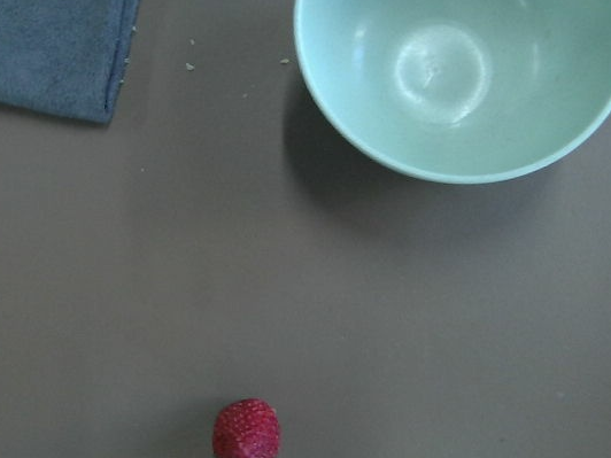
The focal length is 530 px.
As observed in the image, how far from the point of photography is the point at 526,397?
0.252 meters

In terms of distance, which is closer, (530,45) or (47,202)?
(530,45)

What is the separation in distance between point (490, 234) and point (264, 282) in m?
0.113

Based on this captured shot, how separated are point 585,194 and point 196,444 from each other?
0.224m

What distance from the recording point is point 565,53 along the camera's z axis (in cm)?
23.3

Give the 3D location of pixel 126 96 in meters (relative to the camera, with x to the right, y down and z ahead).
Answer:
(-0.093, -0.069, 0.276)

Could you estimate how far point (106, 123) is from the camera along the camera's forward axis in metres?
0.275

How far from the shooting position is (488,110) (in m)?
0.253

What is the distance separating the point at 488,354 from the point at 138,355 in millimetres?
171

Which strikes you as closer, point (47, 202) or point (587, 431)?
point (587, 431)

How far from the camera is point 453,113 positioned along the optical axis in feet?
0.847

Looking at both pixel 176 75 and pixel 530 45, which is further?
pixel 176 75

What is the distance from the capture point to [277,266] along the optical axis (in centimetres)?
26.4

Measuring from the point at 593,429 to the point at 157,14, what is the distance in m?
0.298

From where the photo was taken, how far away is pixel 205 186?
0.884 feet

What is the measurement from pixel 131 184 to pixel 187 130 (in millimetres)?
40

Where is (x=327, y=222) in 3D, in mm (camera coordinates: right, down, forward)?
(11, -3, 264)

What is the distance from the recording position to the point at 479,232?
26.0 cm

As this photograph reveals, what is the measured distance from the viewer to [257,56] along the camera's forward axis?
27.4cm

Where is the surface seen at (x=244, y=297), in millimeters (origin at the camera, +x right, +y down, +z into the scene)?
(-31, 34, 263)

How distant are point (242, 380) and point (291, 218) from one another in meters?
0.083
